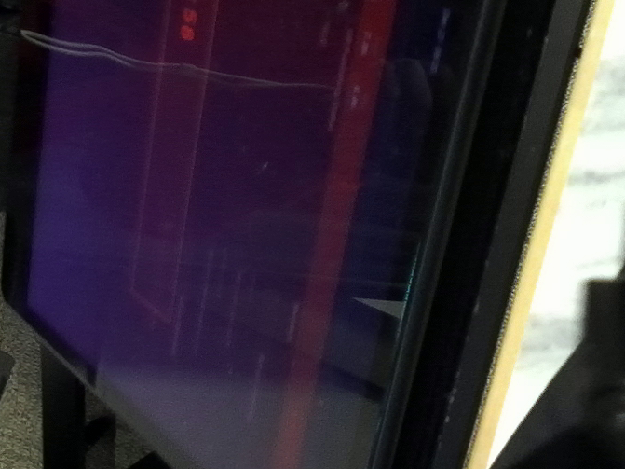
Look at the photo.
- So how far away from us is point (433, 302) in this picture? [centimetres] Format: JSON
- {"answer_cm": 27.3}
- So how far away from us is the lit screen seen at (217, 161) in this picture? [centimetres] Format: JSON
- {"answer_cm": 31.8}
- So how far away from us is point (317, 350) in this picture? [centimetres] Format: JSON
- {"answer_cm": 29.0}
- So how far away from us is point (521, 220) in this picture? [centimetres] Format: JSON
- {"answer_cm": 25.7}
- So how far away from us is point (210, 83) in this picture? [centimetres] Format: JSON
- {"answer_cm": 31.6}
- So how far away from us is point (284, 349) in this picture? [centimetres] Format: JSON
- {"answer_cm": 30.2}
